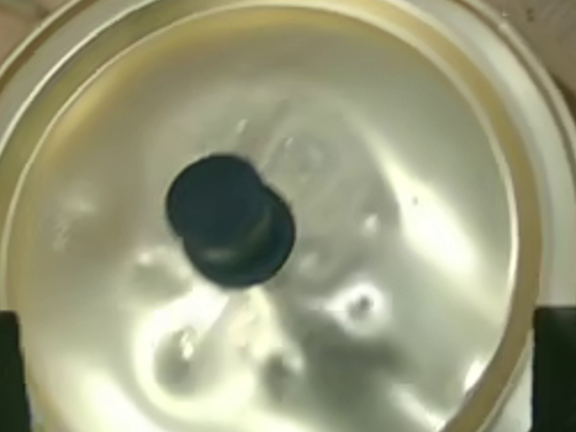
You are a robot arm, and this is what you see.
required jaw opening for the black knob:
23 mm
the black knob z distance from camera:
196 mm
length (the black knob):
33 mm
